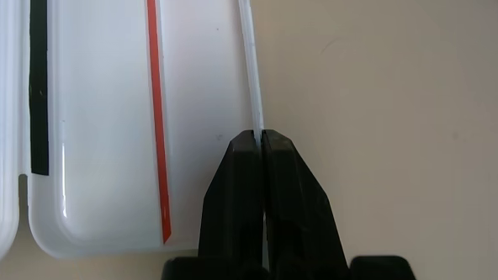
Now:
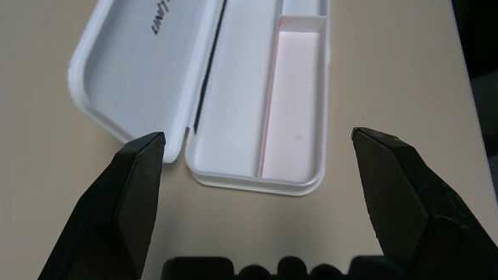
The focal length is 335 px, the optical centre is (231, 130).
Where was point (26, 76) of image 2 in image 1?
out of view
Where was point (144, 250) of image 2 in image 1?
on the gripper
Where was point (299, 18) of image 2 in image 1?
out of view
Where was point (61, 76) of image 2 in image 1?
out of view
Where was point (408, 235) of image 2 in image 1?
on the gripper
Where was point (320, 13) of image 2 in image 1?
out of view
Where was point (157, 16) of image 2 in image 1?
out of view
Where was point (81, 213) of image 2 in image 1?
on the gripper
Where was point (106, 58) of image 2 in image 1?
out of view
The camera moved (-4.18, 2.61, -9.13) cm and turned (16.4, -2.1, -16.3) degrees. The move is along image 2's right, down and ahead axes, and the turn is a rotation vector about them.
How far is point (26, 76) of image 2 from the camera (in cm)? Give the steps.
In image 1: out of view, so can't triangulate
Depth by eye ≈ 25.8 cm
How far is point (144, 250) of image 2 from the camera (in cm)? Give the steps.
In image 1: it moves with the camera, so can't triangulate
Depth by eye ≈ 9.5 cm
